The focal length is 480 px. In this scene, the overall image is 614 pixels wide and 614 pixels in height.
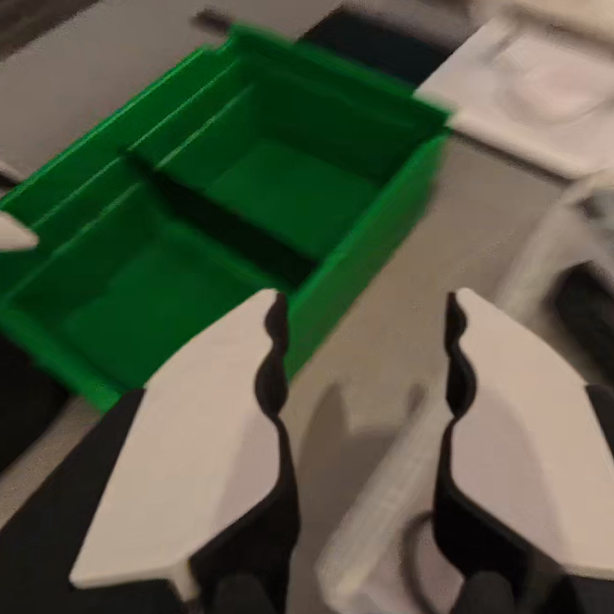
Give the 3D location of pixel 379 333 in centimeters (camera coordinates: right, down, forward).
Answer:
(6.0, 2.2, 36.3)

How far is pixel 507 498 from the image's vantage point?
0.067 meters

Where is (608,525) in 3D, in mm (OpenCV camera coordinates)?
(43, 31, 61)

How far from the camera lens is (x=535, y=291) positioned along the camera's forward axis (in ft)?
1.162

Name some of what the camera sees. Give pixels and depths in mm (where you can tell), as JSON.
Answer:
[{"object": "white box", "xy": [573, 108], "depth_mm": 433}, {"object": "green bin", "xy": [355, 244], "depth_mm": 297}, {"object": "clear bin", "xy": [392, 481]}]

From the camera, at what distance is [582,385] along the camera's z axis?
8.6 cm

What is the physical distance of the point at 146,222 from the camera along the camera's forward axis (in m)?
0.438

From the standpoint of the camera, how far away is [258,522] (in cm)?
7.1

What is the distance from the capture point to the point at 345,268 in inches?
12.04

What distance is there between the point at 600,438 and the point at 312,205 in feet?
1.253

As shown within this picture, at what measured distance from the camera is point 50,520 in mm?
73

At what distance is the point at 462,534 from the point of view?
0.227ft
